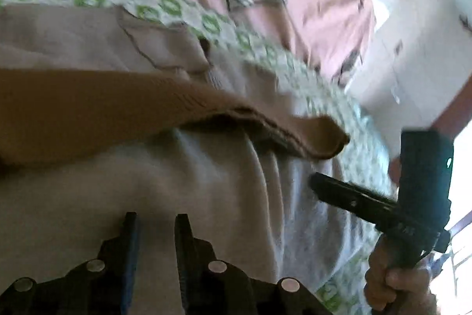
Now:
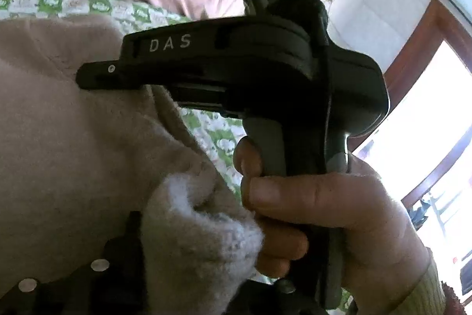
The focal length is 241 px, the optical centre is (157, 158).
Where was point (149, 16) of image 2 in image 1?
[293, 66]
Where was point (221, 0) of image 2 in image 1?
[330, 56]
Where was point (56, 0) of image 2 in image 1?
[246, 38]
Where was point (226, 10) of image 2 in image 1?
[331, 62]
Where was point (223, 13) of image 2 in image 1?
[329, 65]
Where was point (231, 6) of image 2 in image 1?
[335, 60]
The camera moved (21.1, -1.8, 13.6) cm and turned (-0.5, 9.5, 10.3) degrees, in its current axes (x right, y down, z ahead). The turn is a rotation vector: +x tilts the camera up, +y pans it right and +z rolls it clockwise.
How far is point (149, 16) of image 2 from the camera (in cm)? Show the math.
Same point in image 1: (293, 66)
Lens distortion: too large to triangulate
Depth by eye ~ 37.9 cm
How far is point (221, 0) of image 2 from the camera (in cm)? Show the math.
Same point in image 1: (330, 56)
Lens distortion: too large to triangulate
Depth by eye ~ 47.6 cm
